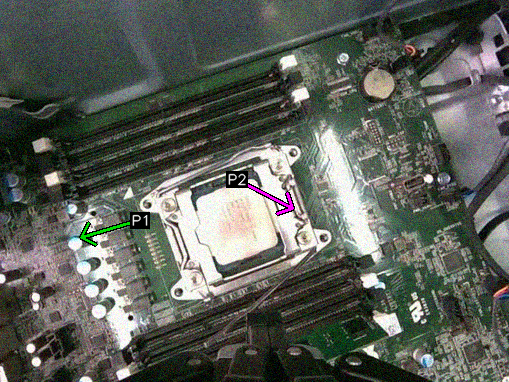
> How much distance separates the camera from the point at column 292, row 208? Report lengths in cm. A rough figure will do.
Around 21 centimeters.
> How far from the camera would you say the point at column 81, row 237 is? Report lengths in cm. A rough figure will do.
The point at column 81, row 237 sits about 20 centimeters away.
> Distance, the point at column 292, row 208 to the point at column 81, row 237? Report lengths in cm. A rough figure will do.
It's about 12 centimeters.
